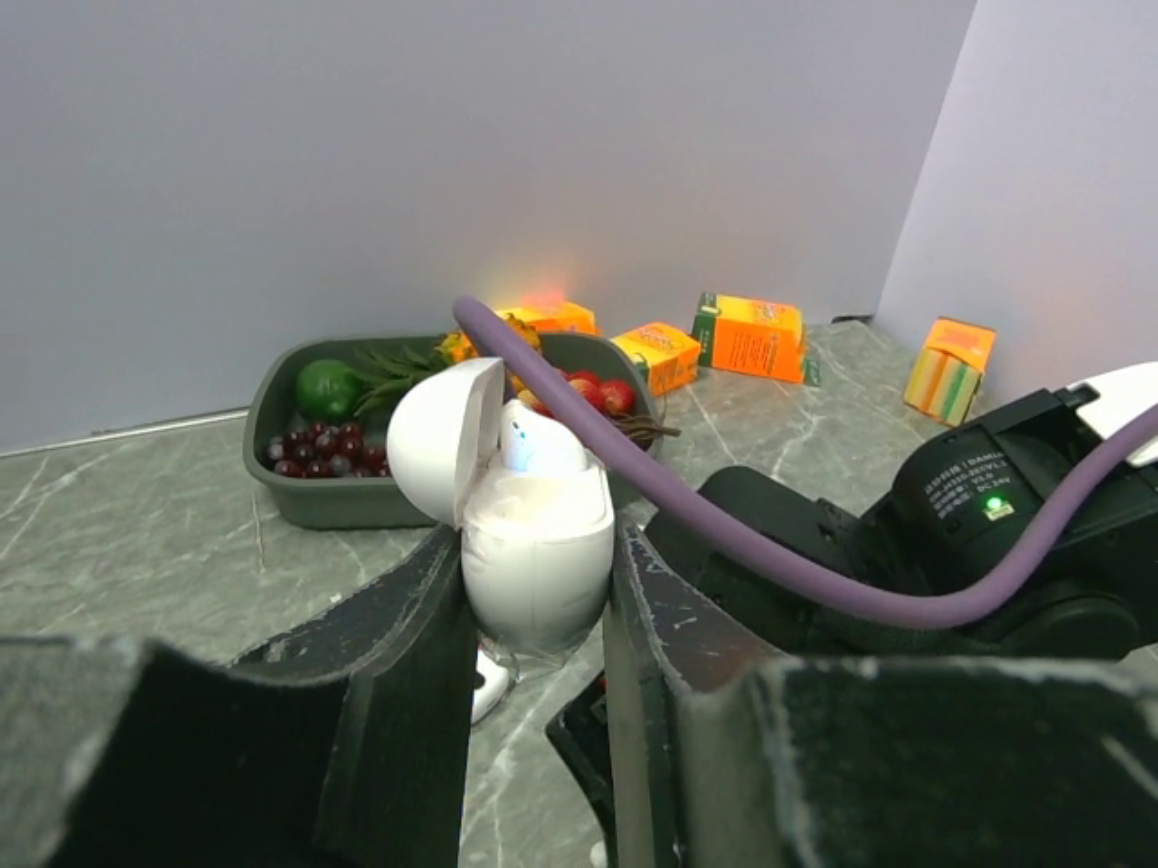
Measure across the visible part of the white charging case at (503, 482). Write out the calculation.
True size ≈ 4.7 cm
Endpoints: (440, 373), (590, 629)
Size in the image = sqrt((590 - 440)^2 + (629 - 373)^2) = 297 px
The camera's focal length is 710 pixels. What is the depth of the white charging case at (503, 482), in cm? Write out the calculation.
Distance = focal length * true size / size in the image = 710 * 4.7 / 297 = 11.2 cm
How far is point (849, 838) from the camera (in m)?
0.03
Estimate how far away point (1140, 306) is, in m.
0.73
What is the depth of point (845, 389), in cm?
84.3
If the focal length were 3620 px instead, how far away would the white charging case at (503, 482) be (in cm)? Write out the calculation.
Distance = focal length * true size / size in the image = 3620 * 4.7 / 297 = 57.3 cm
